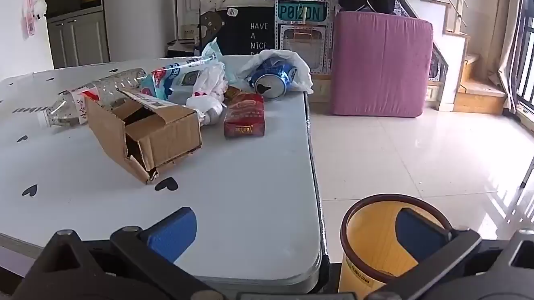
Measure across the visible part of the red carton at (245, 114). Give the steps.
Actual size: about 5.2 cm
Endpoints: (225, 115), (263, 114)
Size in pixels = sqrt((263 - 225)^2 + (115 - 114)^2) = 38 px
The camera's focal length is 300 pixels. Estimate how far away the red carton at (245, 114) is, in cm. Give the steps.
Depth = focal length * actual size / size in pixels = 300 * 5.2 / 38 = 41.1 cm
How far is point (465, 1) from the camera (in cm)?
233.6
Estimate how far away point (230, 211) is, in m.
0.266
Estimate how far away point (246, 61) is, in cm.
73.5
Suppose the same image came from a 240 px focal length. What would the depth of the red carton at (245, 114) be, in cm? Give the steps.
Depth = focal length * actual size / size in pixels = 240 * 5.2 / 38 = 32.8 cm
